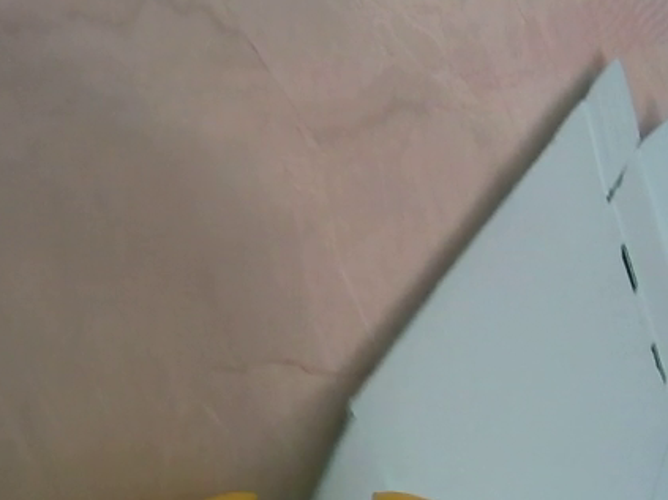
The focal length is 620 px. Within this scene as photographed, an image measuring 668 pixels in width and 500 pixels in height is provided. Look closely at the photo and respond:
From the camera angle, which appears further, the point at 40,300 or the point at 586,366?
the point at 586,366

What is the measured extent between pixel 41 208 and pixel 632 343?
21.6 cm

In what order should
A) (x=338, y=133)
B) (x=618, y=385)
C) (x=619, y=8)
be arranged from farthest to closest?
(x=619, y=8) → (x=618, y=385) → (x=338, y=133)

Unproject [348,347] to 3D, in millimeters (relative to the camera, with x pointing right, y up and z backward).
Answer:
(3, -19, -121)

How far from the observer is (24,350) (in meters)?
0.077

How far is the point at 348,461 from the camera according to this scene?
11.7 cm

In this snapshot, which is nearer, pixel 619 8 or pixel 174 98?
pixel 174 98

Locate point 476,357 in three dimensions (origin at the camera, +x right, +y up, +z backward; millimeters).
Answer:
(35, -27, -154)

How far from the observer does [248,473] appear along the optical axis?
0.329ft

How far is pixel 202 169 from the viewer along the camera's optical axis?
3.98 inches

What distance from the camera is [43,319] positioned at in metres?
0.079

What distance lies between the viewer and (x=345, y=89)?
12.9 centimetres

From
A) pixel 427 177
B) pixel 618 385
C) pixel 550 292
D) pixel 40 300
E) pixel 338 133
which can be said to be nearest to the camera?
pixel 40 300

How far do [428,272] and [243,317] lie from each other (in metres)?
0.055

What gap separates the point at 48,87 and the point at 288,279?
0.163 feet

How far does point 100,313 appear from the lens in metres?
0.085

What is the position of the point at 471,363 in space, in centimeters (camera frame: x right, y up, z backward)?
(3.4, -2.8, -15.2)

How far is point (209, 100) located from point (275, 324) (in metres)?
0.040

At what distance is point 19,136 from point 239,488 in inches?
2.46

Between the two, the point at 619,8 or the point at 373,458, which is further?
the point at 619,8

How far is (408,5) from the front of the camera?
0.149 metres

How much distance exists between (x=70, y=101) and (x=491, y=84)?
123 millimetres

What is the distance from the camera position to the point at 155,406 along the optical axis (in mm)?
90
